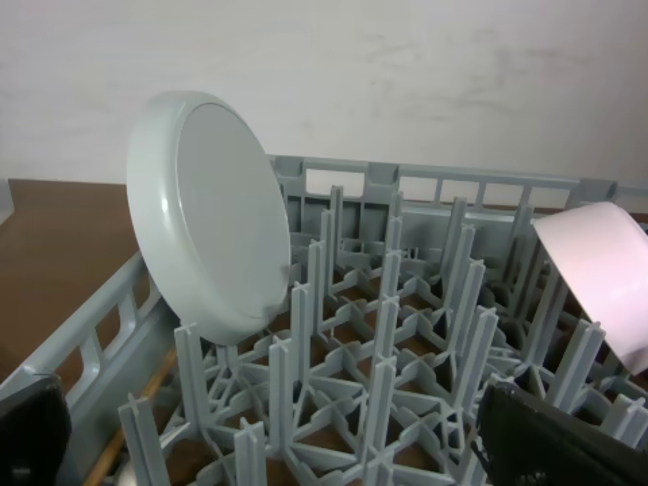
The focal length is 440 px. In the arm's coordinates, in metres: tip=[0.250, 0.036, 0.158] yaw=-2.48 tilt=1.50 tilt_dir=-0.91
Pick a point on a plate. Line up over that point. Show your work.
Plate: pixel (211, 215)
Spot straight below the gripper: below the picture
Error right in the picture ≈ -0.041 m
Error up in the picture ≈ 0.182 m
Picture right, in the arm's axes = (cos(yaw), sin(yaw)) = (cos(-2.48), sin(-2.48)) = (-0.789, -0.614)
Picture up, in the arm's axes = (-sin(yaw), cos(yaw)) = (0.614, -0.789)
Move = error right × picture right + error up × picture up = -0.041 × (-0.789, -0.614) + 0.182 × (0.614, -0.789) = (0.144, -0.118) m
Target = tip + move = (0.250, 0.036) + (0.144, -0.118) = (0.394, -0.082) m
Length of the move = √(0.144² + (-0.118)²) = 0.186 m
Already lined up (within 0.02 m)? 0.186 ≥ 0.02, so no
